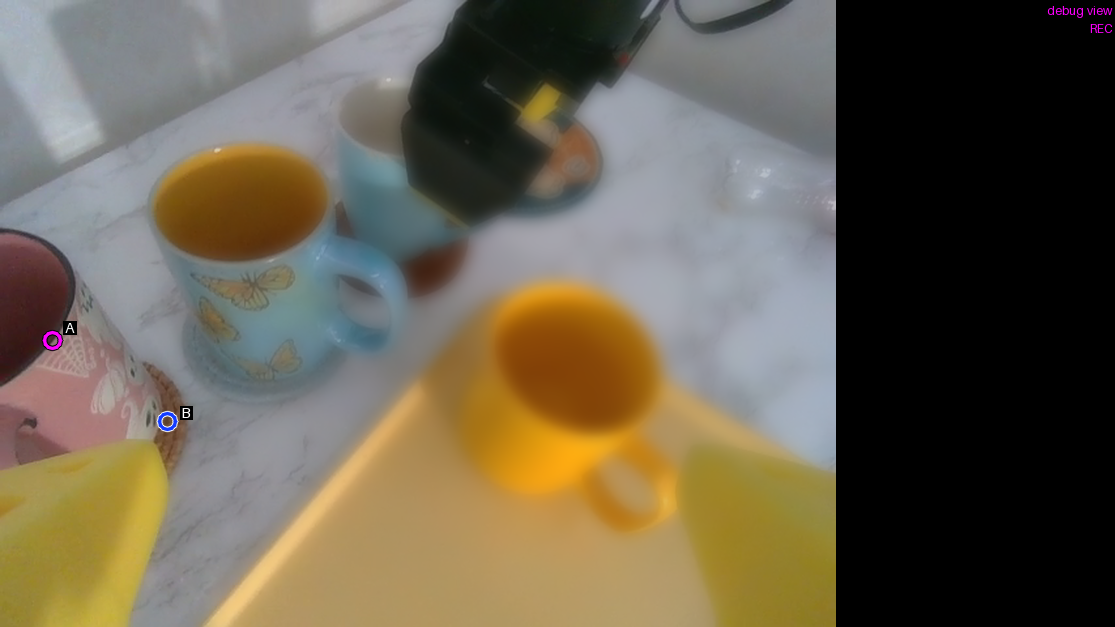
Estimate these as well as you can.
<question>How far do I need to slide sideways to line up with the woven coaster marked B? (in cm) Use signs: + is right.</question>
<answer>-14.8</answer>
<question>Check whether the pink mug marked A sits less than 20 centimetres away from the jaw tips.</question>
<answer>Yes.</answer>
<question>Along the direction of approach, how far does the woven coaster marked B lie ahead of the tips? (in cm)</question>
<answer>15.4</answer>
